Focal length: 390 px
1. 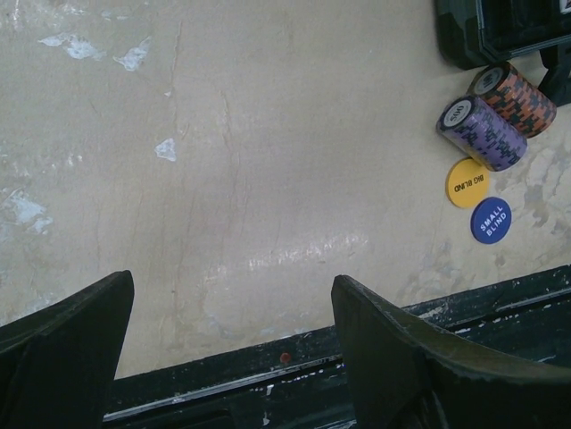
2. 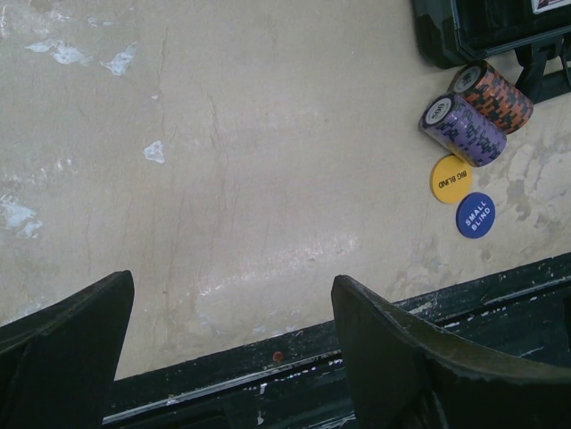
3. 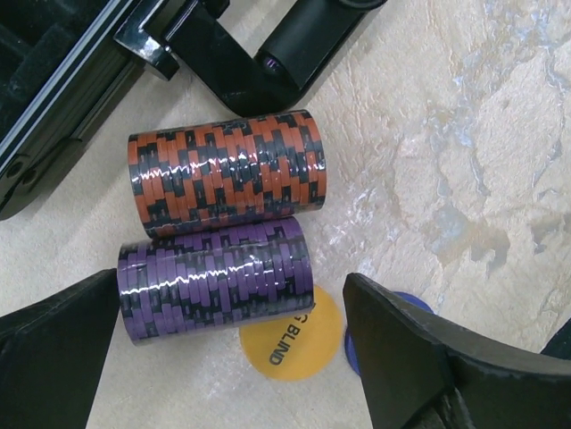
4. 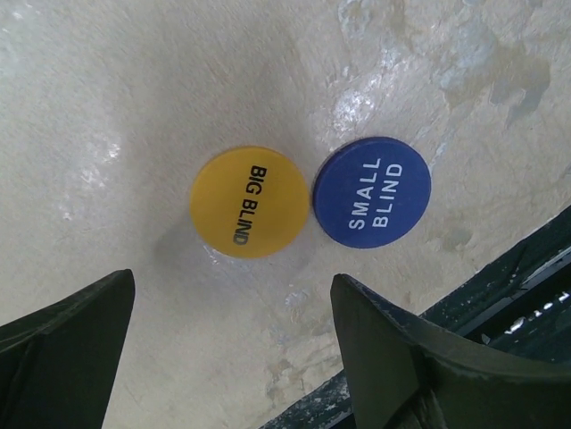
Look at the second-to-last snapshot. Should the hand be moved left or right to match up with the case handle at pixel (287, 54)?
right
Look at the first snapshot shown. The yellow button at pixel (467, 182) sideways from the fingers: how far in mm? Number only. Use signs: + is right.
217
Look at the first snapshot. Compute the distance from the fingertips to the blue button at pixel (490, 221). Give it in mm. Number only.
345
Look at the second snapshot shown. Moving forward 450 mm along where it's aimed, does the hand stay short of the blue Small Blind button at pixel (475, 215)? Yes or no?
no
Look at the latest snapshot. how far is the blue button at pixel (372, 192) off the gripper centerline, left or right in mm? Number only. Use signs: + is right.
56
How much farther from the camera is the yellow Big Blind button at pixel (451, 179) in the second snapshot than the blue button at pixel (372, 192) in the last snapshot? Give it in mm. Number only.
225
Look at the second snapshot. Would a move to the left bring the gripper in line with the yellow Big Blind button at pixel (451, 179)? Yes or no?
no
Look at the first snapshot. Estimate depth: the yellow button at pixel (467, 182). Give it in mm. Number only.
372
